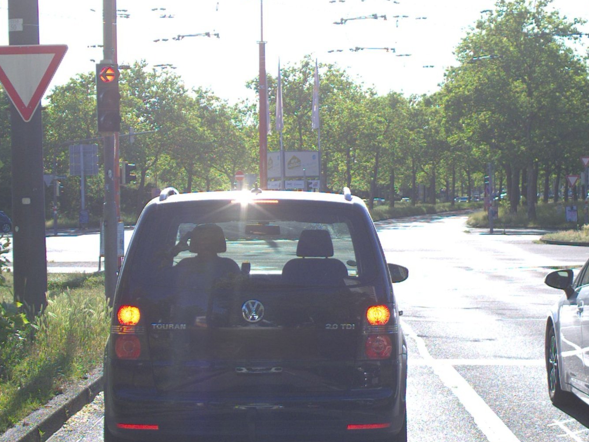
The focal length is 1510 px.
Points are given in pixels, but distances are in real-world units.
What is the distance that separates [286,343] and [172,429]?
761 millimetres

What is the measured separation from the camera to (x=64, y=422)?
10154 millimetres

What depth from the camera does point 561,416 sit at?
1113 centimetres

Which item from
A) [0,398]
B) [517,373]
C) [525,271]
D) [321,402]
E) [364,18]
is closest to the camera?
[321,402]

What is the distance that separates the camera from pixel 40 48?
14544 millimetres

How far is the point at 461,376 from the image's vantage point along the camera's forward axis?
13722mm

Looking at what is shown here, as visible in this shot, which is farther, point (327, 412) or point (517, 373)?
point (517, 373)

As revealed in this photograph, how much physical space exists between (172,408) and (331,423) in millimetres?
849

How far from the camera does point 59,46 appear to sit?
14.5 m

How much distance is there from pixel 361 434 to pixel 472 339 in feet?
33.5

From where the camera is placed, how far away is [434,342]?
17.3 meters

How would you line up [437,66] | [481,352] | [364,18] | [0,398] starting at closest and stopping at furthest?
[0,398]
[481,352]
[364,18]
[437,66]

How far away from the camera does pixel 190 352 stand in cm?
804

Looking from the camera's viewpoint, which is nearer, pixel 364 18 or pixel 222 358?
pixel 222 358

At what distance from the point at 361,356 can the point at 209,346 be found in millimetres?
853

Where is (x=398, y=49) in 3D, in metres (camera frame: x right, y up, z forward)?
(2.49, 4.10, 36.25)

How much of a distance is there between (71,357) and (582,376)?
14.9 feet

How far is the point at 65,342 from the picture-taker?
13.9 meters

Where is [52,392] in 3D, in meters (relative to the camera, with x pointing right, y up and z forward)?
(-1.80, -1.26, 11.16)

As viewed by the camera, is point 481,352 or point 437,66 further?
point 437,66

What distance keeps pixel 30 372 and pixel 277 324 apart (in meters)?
4.79

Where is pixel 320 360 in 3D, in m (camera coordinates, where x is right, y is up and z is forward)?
(0.14, -0.74, 7.98)

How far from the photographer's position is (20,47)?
1458cm
